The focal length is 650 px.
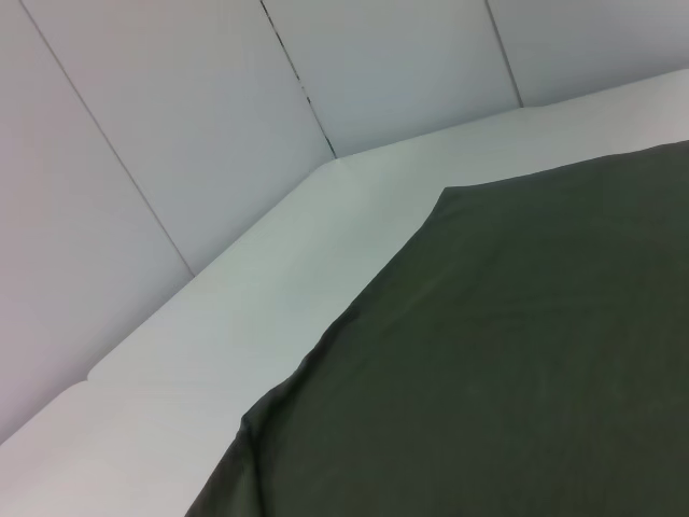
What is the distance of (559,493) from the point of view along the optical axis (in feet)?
1.136

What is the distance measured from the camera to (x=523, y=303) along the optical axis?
1.682ft

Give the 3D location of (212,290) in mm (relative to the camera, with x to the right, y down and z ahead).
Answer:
(-186, 40, 877)

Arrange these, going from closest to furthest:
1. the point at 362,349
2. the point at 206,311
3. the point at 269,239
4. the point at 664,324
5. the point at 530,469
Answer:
the point at 530,469 → the point at 664,324 → the point at 362,349 → the point at 206,311 → the point at 269,239

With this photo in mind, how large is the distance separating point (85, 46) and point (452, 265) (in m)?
0.592

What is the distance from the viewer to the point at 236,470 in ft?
1.583

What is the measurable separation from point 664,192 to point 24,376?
28.69 inches

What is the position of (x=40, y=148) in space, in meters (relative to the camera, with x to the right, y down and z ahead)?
(-0.388, -0.141, 0.822)

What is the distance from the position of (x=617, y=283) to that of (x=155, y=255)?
664 millimetres

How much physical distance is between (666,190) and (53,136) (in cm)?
71.0

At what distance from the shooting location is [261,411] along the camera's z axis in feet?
1.752

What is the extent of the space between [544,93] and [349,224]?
0.331 meters

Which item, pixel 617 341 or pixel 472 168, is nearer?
pixel 617 341

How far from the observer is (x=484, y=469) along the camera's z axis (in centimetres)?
38.4

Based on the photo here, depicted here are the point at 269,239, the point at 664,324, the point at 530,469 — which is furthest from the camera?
the point at 269,239

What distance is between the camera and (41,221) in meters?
0.819

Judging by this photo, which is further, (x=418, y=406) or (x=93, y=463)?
(x=93, y=463)

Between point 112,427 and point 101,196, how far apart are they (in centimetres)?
35.2

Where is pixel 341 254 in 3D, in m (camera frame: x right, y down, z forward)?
(-0.011, -0.007, 0.774)

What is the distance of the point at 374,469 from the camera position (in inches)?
16.81

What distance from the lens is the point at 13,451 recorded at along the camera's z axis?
2.338ft

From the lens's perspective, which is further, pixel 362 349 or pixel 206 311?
pixel 206 311

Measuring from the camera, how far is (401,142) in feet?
3.568
